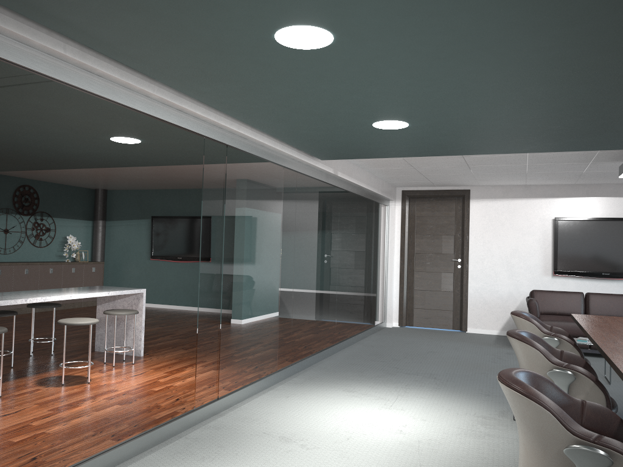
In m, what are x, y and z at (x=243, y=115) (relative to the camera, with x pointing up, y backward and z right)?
(0.79, -3.58, -0.45)

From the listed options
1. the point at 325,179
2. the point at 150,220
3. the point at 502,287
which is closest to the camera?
the point at 325,179

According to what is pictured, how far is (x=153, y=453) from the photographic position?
2977 millimetres

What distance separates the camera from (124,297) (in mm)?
5682

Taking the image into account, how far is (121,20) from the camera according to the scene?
2.13m

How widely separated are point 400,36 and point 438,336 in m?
6.00

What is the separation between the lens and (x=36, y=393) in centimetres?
411

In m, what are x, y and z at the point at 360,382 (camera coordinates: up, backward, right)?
(-1.31, -4.77, 0.43)

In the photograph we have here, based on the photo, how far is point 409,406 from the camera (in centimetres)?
405

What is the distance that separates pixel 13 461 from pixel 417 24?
2.89 m

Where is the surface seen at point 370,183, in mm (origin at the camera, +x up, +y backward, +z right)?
(649, -7066, 769)

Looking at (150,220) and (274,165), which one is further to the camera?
(150,220)

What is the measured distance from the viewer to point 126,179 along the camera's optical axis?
8.85 meters

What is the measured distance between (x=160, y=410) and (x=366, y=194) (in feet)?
13.9

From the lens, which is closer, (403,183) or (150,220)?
(403,183)

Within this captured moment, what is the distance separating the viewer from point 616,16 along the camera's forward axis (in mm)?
1966

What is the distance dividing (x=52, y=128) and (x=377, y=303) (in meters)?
5.10

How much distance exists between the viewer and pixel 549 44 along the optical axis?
224 cm

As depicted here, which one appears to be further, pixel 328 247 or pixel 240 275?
pixel 328 247

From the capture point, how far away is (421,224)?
27.6 feet

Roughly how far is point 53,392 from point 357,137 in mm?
3049

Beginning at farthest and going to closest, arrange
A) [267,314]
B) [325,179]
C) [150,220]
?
[150,220], [325,179], [267,314]

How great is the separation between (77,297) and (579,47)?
4272mm
